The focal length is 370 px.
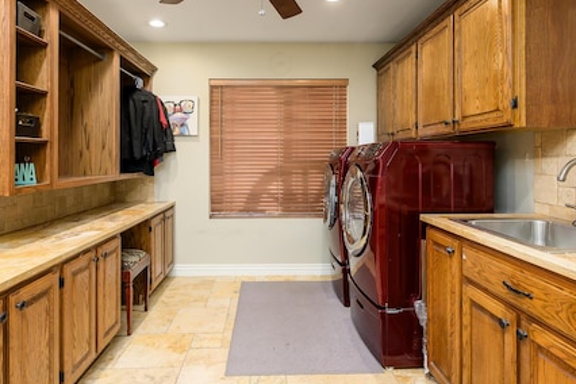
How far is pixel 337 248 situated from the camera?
10.9 ft

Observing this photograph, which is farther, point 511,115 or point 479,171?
point 479,171

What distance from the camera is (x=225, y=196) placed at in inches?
161

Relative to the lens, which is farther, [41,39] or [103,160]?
[103,160]

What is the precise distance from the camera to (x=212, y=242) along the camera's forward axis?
161 inches

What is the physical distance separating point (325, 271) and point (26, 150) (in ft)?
9.70

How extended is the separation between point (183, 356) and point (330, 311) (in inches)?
49.1

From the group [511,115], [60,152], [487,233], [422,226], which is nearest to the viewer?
[487,233]

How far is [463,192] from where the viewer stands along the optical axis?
2.34 metres

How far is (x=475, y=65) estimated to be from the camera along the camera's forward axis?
2.16m

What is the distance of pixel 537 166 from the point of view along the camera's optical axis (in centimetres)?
221

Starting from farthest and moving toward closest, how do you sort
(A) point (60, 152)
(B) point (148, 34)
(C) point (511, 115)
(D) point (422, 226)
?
(B) point (148, 34) → (A) point (60, 152) → (D) point (422, 226) → (C) point (511, 115)

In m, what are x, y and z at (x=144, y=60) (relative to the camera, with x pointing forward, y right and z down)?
(3.59, -1.42, -1.31)

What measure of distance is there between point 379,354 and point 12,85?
8.29ft

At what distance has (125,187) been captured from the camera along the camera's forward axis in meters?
3.99

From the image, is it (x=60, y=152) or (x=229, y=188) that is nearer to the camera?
(x=60, y=152)

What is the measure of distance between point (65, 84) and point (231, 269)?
94.0 inches

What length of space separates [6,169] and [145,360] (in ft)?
4.64

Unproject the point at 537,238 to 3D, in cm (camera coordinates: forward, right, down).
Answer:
(201, 137, 25)

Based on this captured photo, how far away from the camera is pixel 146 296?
311cm

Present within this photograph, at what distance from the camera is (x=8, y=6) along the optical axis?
5.64ft

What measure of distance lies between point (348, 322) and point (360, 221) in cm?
92

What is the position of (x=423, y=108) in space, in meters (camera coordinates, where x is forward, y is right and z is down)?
(2.87, 1.09, -0.67)
